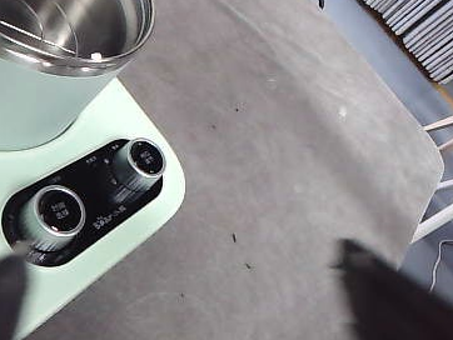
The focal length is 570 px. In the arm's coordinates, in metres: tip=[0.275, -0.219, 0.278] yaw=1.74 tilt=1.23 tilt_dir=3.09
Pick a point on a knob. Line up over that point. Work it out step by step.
Knob: pixel (53, 216)
Spot straight below the gripper: below the image
Offset right in the image: about 0.013 m
Offset up in the image: about 0.126 m
Image right, in the arm's axes = (cos(yaw), sin(yaw)) = (cos(1.74), sin(1.74)) = (-0.168, 0.986)
Image up, in the arm's axes = (-sin(yaw), cos(yaw)) = (-0.986, -0.168)
Move = offset right * image right + offset up * image up = 0.013 * (-0.168, 0.986) + 0.126 * (-0.986, -0.168) = (-0.126, -0.008) m
Target = tip + move = (0.275, -0.219) + (-0.126, -0.008) = (0.149, -0.227) m
Length of the move = sqrt((-0.126)^2 + (-0.008)^2) = 0.126 m
Lined up already (within 0.02 m)? 0.126 >= 0.02, so no
